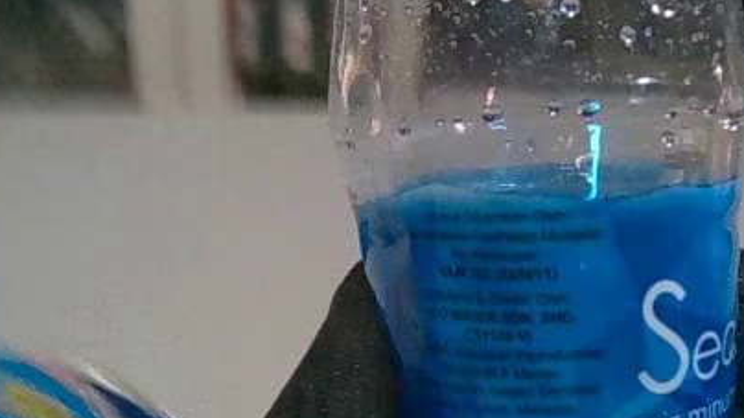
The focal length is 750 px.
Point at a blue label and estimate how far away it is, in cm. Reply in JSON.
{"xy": [560, 321], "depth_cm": 6.8}
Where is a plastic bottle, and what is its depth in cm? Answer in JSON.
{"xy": [557, 45], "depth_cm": 7.6}
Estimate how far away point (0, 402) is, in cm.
26.7
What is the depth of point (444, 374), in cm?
7.1
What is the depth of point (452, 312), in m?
0.070
